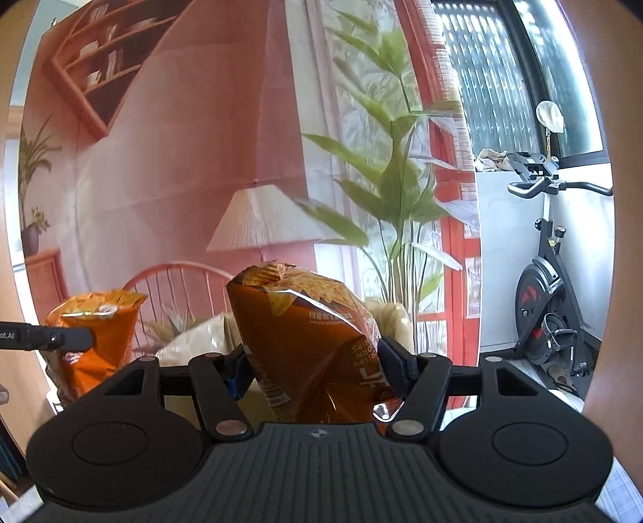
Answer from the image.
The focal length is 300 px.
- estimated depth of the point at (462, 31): 53 in.
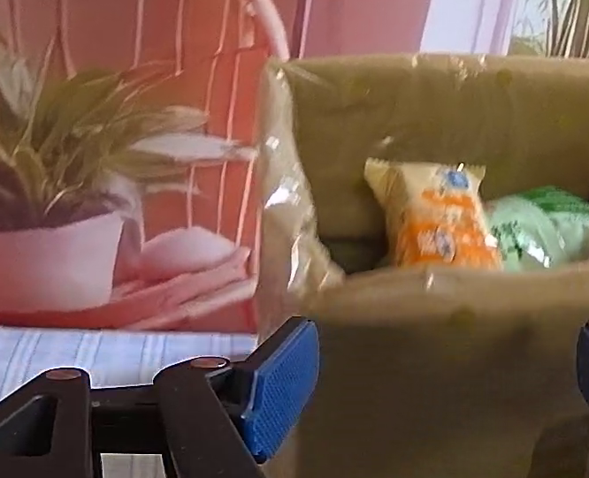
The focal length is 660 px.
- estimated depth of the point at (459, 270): 8 in.
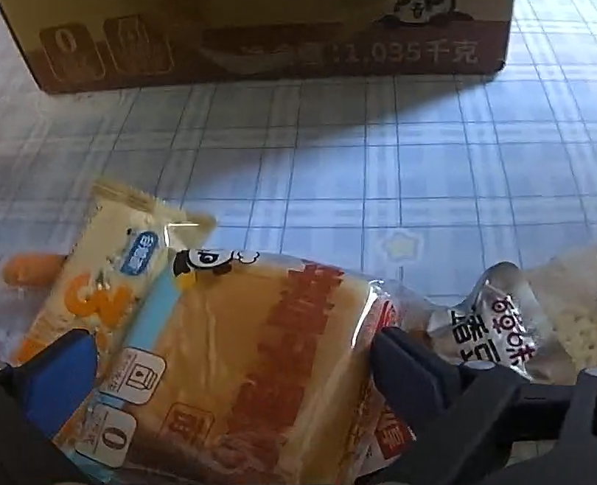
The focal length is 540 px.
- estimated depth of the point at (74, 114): 12 in.
